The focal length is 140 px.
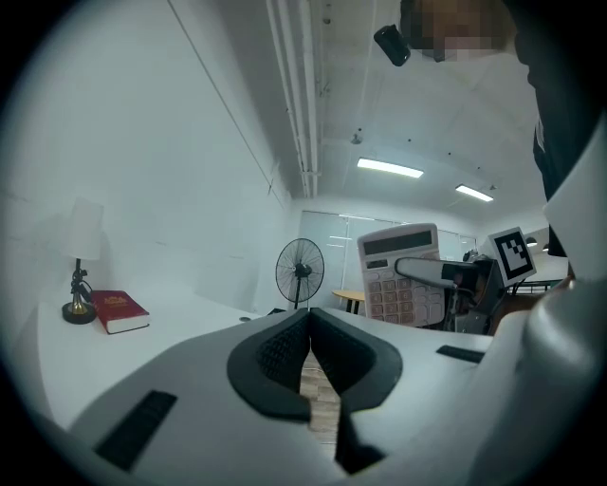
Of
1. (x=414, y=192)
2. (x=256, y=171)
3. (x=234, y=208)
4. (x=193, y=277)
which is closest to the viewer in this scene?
(x=193, y=277)

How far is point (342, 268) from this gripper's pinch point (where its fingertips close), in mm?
2813

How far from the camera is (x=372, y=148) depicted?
8.132 feet

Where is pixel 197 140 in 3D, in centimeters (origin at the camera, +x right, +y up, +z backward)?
(-66.5, 62.1, -66.1)

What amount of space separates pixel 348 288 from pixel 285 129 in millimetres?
3082

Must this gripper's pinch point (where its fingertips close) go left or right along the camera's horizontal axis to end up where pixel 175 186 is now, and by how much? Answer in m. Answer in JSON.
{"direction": "left", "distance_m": 0.724}

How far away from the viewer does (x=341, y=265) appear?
2789 mm

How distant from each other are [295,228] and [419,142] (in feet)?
10.140

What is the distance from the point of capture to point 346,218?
9.833 ft

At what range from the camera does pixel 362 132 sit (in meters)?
2.201

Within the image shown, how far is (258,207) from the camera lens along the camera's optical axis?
1.665 m

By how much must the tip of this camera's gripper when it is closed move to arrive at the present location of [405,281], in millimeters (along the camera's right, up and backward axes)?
(134, -4, -64)

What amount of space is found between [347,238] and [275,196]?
167.3cm

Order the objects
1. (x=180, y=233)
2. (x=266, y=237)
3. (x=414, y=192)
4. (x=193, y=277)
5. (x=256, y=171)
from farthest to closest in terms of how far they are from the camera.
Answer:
(x=414, y=192), (x=266, y=237), (x=256, y=171), (x=193, y=277), (x=180, y=233)

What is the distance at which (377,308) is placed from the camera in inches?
7.64

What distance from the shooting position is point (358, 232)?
9.580ft

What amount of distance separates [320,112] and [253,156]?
125.9 centimetres

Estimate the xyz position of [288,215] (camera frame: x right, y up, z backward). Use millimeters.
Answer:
(-340, 529, -3020)

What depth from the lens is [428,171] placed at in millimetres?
2532

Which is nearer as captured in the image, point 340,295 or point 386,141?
point 340,295

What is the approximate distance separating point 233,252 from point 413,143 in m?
3.539

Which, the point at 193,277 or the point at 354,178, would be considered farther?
the point at 354,178

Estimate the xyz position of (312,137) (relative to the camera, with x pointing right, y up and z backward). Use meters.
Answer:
(0.099, 1.318, -1.593)

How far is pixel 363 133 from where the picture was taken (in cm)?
221.4

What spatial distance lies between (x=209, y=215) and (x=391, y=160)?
11.291 ft

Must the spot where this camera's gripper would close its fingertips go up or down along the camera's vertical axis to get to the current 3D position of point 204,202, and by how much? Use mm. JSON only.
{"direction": "up", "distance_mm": 315}

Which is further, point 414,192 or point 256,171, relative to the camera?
point 414,192
